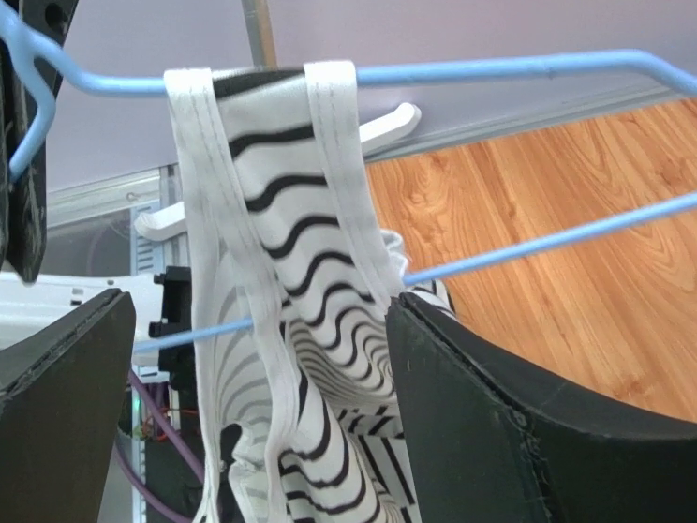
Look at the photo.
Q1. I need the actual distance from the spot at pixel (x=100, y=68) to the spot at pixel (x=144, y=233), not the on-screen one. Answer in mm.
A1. 189 millimeters

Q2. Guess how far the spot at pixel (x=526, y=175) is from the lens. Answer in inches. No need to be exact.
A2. 28 inches

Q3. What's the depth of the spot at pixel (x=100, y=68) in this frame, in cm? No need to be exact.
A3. 62 centimeters

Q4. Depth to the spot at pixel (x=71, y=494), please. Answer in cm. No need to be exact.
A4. 10 centimeters

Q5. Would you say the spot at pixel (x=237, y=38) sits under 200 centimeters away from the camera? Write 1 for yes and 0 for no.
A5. 1

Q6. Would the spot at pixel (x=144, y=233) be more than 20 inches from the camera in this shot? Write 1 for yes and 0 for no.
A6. 1

